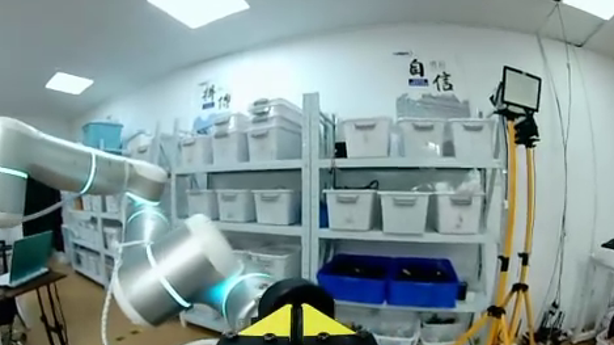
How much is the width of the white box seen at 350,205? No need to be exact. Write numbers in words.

twenty-five centimetres

